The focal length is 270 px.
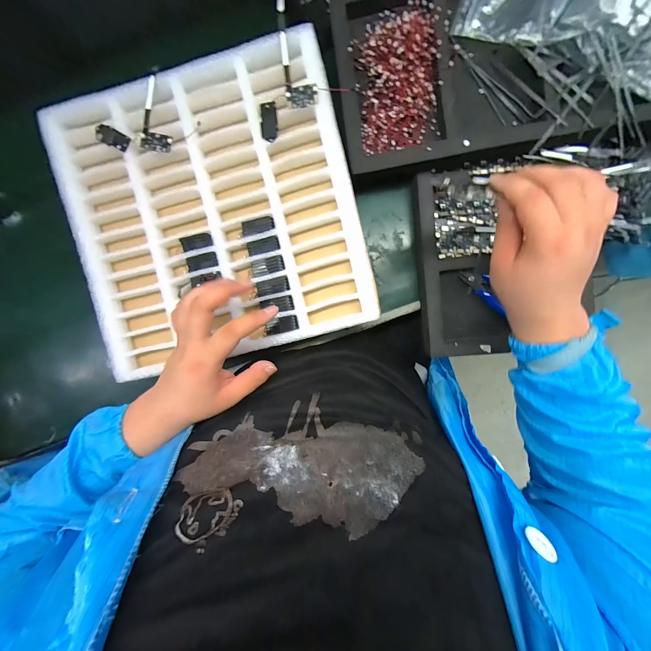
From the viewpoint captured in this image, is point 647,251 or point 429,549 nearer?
point 429,549

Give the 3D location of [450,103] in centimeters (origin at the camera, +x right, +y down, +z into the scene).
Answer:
(15.2, -27.1, 33.6)

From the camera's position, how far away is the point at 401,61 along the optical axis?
1.078 feet

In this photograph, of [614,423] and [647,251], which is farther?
[647,251]

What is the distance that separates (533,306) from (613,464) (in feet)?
0.548

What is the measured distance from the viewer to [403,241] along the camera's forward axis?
40.9 centimetres

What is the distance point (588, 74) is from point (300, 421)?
0.508 m

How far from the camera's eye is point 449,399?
15.90 inches

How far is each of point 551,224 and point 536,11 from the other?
302 mm

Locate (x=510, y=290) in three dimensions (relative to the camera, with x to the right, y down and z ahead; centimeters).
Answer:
(17.9, -3.4, 26.5)

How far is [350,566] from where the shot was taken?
166 millimetres

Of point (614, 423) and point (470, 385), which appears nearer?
point (614, 423)

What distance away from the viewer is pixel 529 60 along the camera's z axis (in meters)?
0.321

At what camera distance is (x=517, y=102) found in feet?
1.109

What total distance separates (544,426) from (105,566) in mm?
383

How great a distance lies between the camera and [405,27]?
1.063 feet

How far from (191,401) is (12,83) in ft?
3.214

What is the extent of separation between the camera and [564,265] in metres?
0.230

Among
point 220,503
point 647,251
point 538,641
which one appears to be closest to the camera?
point 538,641

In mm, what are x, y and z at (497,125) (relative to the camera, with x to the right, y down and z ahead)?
(220, -256, 353)

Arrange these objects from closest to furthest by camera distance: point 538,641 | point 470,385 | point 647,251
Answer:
1. point 538,641
2. point 647,251
3. point 470,385

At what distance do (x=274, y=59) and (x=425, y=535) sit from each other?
49.1cm

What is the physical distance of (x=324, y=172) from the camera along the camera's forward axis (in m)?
0.326
